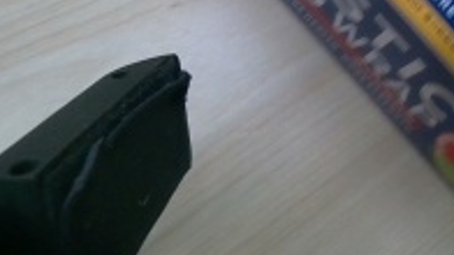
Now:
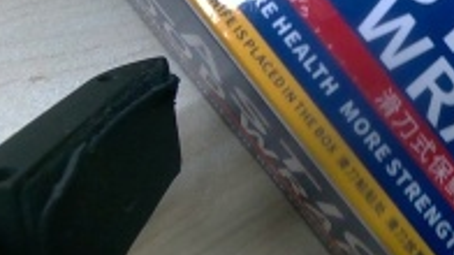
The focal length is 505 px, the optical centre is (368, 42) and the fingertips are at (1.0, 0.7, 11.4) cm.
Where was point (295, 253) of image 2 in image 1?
[371, 136]
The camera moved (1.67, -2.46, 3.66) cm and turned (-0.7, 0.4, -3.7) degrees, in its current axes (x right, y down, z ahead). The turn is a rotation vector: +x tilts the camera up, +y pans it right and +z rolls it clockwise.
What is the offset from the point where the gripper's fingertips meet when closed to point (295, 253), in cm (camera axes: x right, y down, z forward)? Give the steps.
Match in image 1: (371, 136)
Lens distortion: small
With the camera's turn undone = (371, 136) rotated by (0.7, -0.4, 3.7) degrees = (362, 130)
Disparity in y = 130 - 253 = -123 px
Pixels from centre = 130 - 42 = 88 px
Depth = (focal length × move down - pixels from centre × move ahead) / disparity = (505 × (-2.46) - 88 × 3.66) / (-123) = (-1242.3 - 322.08) / (-123) = -1564.38 / (-123) = 12.7 cm
Right of the camera = (x - centre x) × depth / focal length = (295 - 368) × 12.7 / 505 = -1.8 cm
Down from the camera = (y - centre y) × depth / focal length = (253 - 42) × 12.7 / 505 = 5.3 cm
Offset = (right, down, depth) - fingertips = (-1.8, 5.3, 12.7) - (1.0, 0.7, 11.4) = (-2.8, 4.6, 1.3) cm
Between the fingers? no
